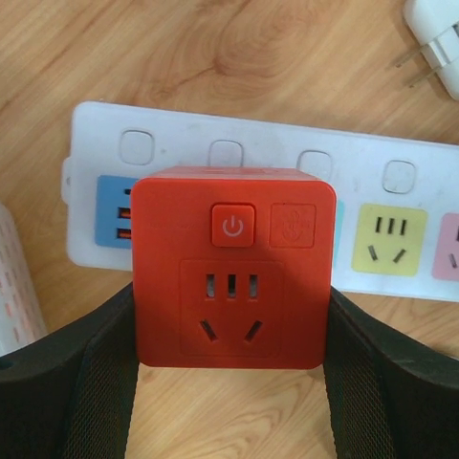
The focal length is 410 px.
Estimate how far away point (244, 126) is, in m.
0.191
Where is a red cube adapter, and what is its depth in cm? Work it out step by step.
Pixel: (232, 224)
Opposite edges: (133, 266), (330, 269)
Apparent span = sqrt((330 - 133)**2 + (269 - 266)**2) = 197 px
Real span ~ 5.6 cm
Depth = focal length * real span / apparent span = 410 * 5.6 / 197 = 11.7 cm
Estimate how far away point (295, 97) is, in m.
0.219
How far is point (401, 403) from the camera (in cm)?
6.7
